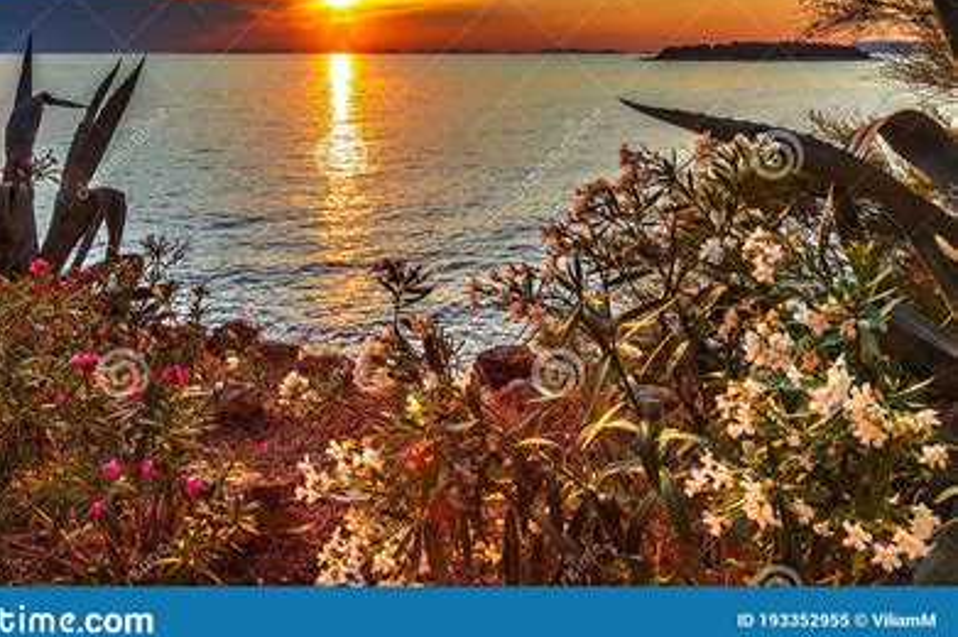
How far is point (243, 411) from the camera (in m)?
4.84
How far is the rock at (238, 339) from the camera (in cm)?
541.2
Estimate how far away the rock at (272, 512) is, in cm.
366.4
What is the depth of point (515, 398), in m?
4.59
